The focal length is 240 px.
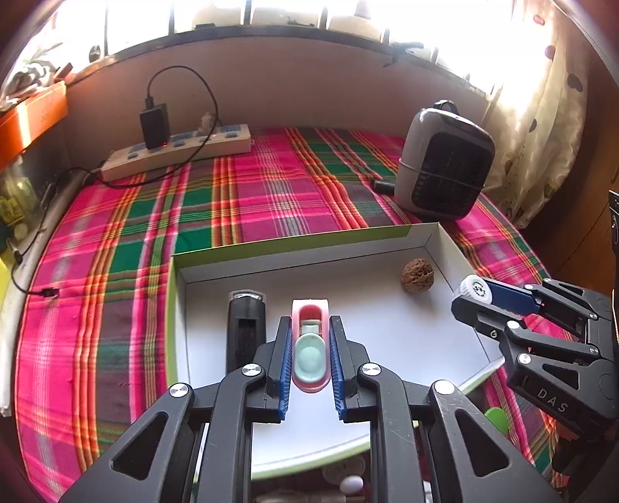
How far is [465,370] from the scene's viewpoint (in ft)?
0.498

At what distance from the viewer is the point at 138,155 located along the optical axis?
27.1cm

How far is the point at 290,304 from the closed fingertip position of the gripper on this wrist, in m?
0.048

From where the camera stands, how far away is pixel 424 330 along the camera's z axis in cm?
17.4

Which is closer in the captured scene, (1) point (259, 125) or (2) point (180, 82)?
(2) point (180, 82)

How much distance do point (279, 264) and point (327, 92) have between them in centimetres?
39.4

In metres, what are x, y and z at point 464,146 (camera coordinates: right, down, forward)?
(0.168, -0.126, 0.196)

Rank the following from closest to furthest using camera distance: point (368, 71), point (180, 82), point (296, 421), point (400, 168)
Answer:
point (296, 421) < point (400, 168) < point (180, 82) < point (368, 71)

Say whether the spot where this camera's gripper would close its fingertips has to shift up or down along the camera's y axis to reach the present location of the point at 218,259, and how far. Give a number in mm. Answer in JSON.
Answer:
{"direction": "up", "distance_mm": 37}

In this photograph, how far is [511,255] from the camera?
263 millimetres

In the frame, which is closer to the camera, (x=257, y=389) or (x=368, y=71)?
(x=257, y=389)

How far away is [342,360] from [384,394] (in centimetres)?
2.2

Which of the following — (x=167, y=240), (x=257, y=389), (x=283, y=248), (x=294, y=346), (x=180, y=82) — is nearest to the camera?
(x=257, y=389)

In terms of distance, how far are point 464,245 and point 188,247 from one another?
0.309 metres

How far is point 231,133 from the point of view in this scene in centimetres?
31.4

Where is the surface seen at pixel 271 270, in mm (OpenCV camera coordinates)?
(-31, 6, 192)

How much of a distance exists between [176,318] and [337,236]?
0.434ft

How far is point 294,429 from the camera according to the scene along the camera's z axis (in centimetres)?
12.0

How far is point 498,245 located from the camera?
0.884ft

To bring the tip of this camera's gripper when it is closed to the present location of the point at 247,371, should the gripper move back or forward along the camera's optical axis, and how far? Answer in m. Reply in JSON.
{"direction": "back", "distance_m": 0.054}

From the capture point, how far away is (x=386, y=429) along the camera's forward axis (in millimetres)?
50

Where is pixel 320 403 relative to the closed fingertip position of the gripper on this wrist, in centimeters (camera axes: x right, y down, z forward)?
(0.7, 5.5, 0.2)

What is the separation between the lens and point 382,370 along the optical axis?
7.6 cm

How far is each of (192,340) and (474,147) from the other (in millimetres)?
324

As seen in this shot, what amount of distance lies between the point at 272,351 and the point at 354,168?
1.030 feet

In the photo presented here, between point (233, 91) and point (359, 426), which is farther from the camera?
point (233, 91)

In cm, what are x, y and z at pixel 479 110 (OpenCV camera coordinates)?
(50.1, -44.8, 45.9)
